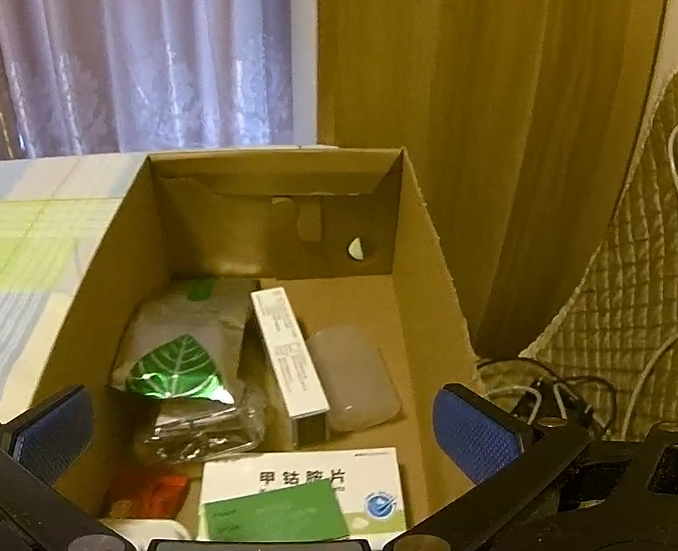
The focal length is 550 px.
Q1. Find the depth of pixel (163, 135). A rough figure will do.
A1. 154 cm

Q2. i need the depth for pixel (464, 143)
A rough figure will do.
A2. 74 cm

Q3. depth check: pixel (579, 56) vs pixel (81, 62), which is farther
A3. Pixel (81, 62)

